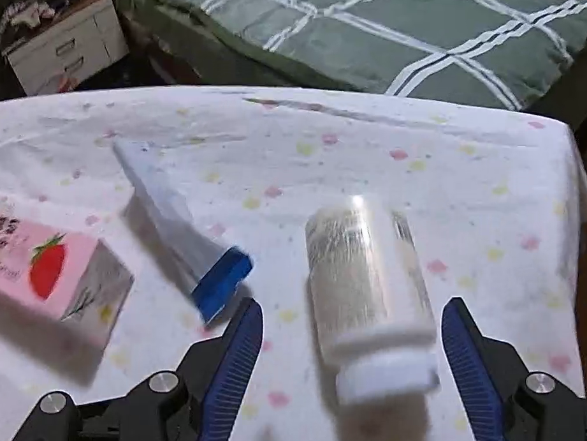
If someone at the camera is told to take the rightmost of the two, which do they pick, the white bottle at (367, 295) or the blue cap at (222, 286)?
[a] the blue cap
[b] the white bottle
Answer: b
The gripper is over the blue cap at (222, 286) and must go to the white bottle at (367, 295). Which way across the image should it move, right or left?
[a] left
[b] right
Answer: b
